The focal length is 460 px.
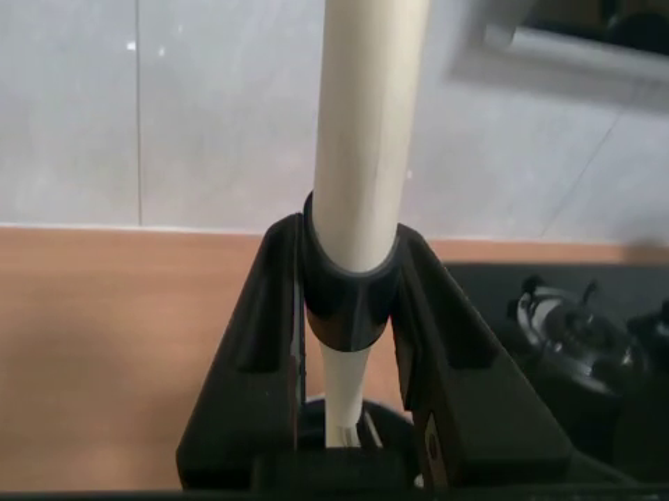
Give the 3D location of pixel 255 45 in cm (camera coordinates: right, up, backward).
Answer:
(-10.4, 26.9, -59.2)

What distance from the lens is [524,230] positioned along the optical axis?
865mm

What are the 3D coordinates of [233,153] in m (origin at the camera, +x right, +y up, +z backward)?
(-0.154, 0.146, -0.684)

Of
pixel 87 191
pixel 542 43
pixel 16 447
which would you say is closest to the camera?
pixel 16 447

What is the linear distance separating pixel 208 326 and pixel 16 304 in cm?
22.6

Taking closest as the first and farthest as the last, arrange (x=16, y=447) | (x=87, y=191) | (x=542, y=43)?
(x=16, y=447) < (x=542, y=43) < (x=87, y=191)

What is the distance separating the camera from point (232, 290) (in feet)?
2.084

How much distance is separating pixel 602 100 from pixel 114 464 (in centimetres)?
73.2

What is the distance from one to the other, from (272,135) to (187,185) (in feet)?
0.503

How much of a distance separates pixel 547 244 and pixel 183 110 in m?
0.697

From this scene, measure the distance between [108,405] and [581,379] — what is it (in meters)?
0.597

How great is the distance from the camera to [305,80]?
64.0cm

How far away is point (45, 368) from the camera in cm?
46.4

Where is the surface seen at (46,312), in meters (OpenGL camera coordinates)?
(-0.341, -0.074, -0.517)

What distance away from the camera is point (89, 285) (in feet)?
1.852

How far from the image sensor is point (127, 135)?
2.021ft

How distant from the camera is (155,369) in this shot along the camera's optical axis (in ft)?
1.656

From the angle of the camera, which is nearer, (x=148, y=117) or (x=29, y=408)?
(x=29, y=408)

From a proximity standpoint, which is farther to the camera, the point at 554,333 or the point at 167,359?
the point at 554,333

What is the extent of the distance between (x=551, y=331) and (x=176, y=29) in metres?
0.662

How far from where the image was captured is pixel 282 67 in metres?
0.622

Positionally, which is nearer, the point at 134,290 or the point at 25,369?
the point at 25,369

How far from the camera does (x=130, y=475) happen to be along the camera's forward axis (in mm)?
413
